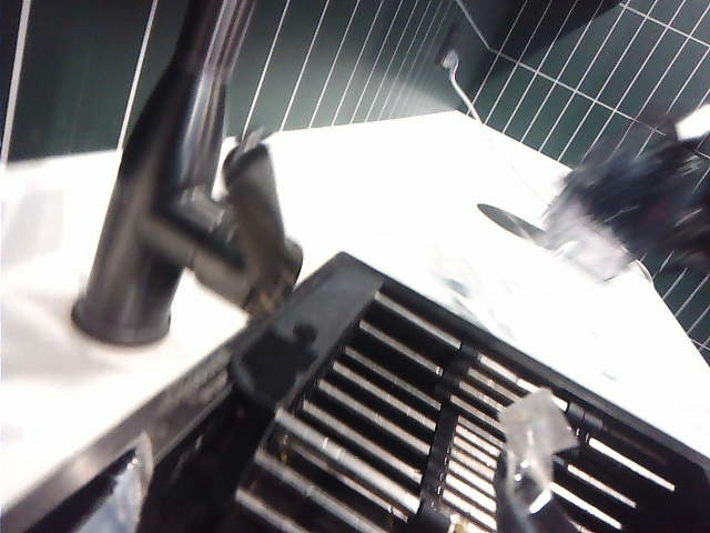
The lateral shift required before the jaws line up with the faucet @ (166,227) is 77 mm to the left.
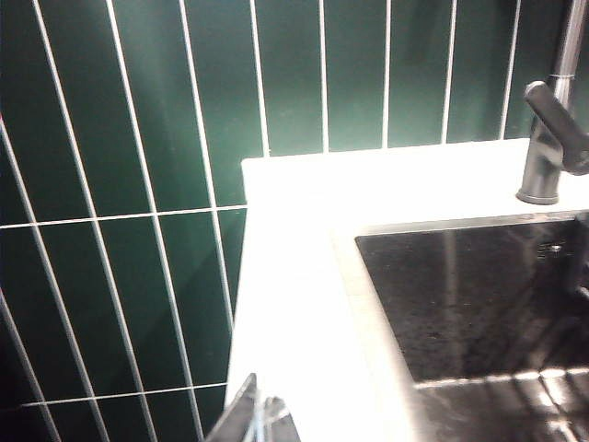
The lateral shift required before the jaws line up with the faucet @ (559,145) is 264 mm to the right.
